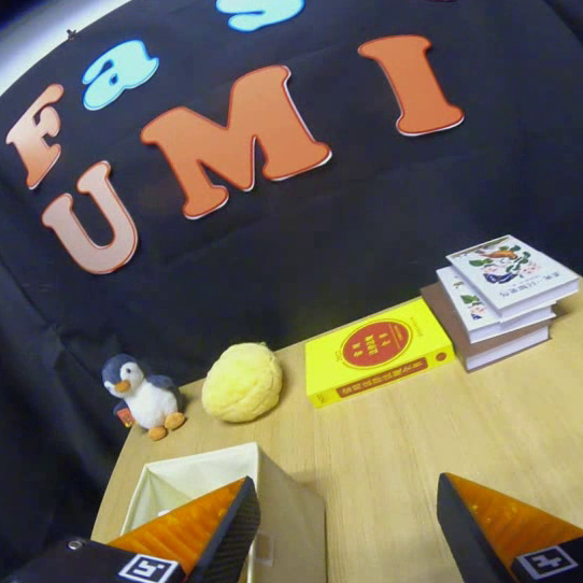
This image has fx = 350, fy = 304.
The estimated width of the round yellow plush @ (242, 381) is 146 mm.
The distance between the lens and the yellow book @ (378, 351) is 595 mm.
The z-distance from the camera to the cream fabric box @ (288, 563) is 257 mm.
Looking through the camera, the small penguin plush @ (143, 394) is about 655 mm away.
